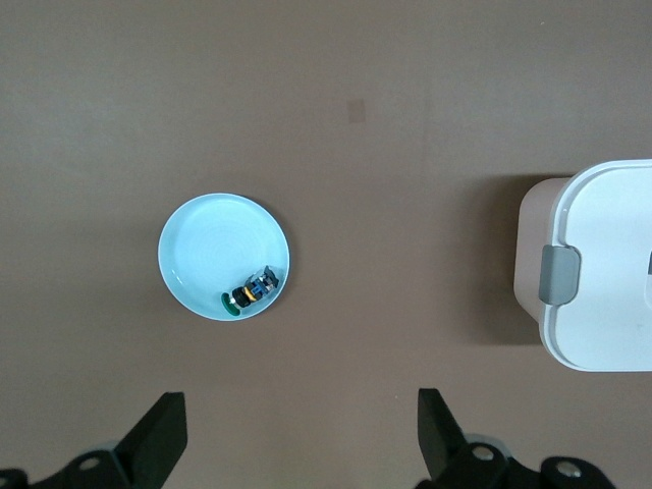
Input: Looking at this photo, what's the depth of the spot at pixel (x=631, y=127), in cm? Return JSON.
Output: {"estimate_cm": 52.8}
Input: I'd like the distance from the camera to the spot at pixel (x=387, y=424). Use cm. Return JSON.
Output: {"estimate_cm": 62.3}
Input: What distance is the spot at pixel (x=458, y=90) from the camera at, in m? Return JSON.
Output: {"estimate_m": 0.519}
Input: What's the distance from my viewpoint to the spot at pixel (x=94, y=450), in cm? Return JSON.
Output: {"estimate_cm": 10.8}
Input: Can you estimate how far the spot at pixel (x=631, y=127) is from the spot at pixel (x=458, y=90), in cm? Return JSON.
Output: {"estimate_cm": 24.1}
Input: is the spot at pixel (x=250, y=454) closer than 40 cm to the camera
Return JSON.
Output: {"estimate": false}
